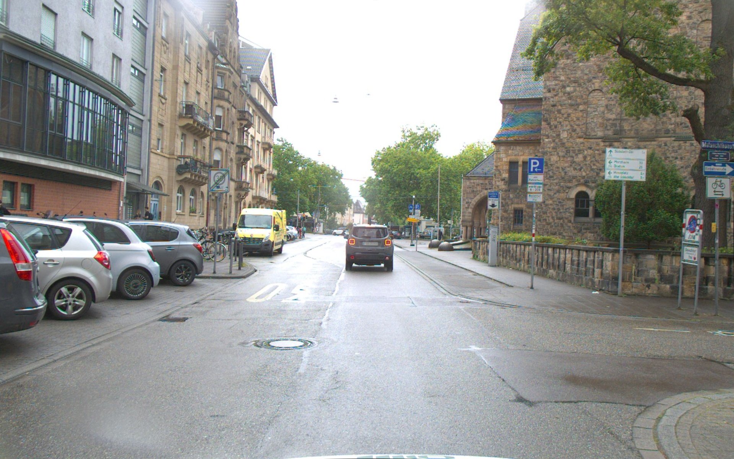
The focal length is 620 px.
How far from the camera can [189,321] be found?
33.9ft

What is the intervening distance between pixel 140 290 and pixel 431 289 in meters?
7.49

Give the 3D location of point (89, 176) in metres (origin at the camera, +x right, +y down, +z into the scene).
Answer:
(-13.16, -2.19, 28.67)

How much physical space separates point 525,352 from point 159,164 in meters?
37.5

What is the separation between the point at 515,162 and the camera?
38.4 m

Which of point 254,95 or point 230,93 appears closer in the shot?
point 230,93

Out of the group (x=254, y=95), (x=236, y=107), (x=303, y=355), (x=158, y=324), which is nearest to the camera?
(x=303, y=355)

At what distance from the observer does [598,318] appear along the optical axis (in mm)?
11923

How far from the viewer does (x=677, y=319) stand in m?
12.1

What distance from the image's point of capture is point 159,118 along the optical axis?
40897 mm

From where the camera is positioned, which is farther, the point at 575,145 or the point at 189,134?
the point at 189,134

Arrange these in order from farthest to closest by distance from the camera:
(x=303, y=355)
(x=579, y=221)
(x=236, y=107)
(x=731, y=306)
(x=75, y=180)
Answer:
(x=236, y=107)
(x=579, y=221)
(x=75, y=180)
(x=731, y=306)
(x=303, y=355)

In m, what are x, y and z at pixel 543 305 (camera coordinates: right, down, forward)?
(3.72, 1.66, 13.47)

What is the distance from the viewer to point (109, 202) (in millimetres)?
33430

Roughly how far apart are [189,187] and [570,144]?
1107 inches

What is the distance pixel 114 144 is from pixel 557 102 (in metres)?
24.0

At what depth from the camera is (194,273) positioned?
15.3m

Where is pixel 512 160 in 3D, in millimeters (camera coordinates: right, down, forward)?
(8582, -3827, 38132)

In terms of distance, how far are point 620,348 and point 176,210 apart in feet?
131

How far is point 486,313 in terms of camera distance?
458 inches

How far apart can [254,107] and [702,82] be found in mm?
62283

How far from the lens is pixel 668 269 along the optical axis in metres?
15.6
